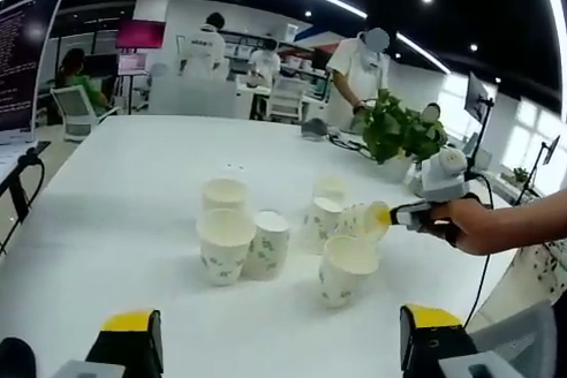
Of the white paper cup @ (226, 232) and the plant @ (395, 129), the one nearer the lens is the white paper cup.
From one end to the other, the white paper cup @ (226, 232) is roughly 3.9 inches.
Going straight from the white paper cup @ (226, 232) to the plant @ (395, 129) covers 27.6 inches.
